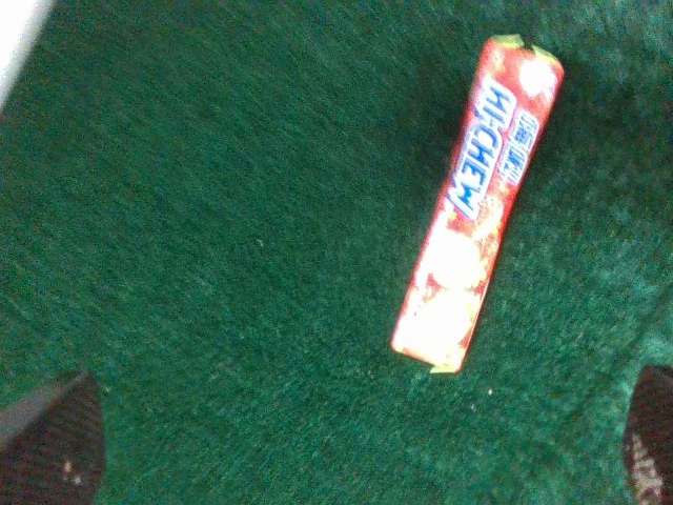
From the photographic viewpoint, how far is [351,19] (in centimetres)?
26.6

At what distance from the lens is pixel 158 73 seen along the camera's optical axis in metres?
0.286

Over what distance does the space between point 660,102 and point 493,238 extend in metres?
0.084

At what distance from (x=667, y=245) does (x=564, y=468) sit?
10.3 cm

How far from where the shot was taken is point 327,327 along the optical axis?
284mm

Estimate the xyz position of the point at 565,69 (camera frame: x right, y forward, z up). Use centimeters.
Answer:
(9.2, 25.9, 7.2)

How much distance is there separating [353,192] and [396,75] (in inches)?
2.02

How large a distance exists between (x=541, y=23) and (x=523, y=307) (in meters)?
0.115

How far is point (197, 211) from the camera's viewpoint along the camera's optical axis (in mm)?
288

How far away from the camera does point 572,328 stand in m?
0.271

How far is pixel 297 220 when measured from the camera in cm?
28.1

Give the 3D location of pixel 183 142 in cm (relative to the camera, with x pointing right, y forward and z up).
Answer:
(-6.8, 28.7, 4.8)

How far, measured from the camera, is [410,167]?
0.270m

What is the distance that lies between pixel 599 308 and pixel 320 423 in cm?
13.0

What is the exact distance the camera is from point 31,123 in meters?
0.297

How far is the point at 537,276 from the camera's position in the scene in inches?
10.64

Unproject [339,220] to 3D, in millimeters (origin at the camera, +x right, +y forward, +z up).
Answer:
(1, 278, 13)

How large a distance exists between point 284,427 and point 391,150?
0.436ft
